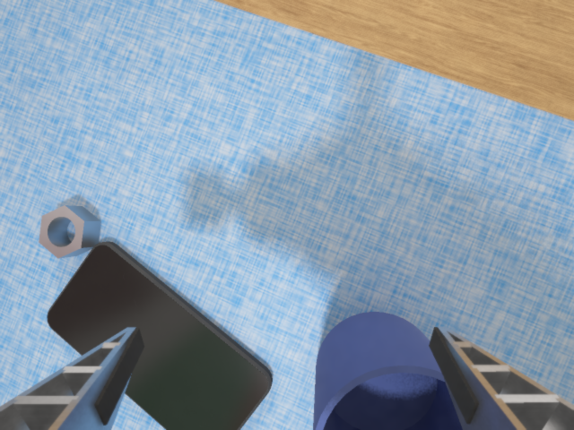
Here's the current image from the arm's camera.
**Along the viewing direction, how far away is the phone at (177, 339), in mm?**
around 215 mm

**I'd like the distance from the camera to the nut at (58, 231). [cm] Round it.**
around 23 cm

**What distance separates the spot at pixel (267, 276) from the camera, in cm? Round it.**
around 22 cm

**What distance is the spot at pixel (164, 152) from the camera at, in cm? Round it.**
around 23 cm

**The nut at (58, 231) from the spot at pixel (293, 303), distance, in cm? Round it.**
around 18 cm

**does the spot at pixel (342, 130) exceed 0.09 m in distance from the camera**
yes

